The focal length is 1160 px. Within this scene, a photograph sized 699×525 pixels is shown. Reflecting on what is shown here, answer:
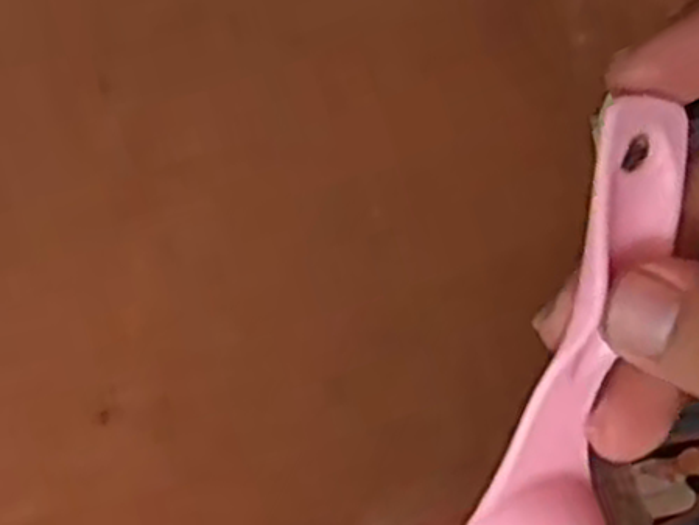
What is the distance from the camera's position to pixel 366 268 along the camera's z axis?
44.8cm

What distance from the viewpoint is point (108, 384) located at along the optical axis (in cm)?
42.9

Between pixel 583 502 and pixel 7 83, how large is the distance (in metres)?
0.364

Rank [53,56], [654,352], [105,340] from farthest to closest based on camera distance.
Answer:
[53,56] > [105,340] > [654,352]

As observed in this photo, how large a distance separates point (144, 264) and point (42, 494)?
100 mm

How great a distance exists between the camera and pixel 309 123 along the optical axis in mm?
490

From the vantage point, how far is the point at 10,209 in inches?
18.78

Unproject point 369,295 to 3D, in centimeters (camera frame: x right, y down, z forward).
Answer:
(0.8, 1.2, 44.1)

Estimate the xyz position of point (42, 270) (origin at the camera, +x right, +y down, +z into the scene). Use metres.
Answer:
(-0.120, 0.003, 0.460)

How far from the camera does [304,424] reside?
413 millimetres

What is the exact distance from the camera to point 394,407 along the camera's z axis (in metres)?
0.411

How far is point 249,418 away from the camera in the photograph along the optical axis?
417mm

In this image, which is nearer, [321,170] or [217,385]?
[217,385]

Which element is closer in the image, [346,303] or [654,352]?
[654,352]

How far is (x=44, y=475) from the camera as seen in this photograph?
16.09 inches

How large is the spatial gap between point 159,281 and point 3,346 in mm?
62

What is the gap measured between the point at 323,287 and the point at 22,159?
14.4cm

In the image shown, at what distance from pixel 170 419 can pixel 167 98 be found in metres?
0.152

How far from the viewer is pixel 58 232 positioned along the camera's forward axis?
46.9cm

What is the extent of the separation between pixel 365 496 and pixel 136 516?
79 millimetres

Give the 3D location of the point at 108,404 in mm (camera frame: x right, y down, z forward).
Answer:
(-87, 51, 424)

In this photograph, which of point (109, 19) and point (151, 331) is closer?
point (151, 331)

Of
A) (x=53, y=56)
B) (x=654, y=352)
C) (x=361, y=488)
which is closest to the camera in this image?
(x=654, y=352)
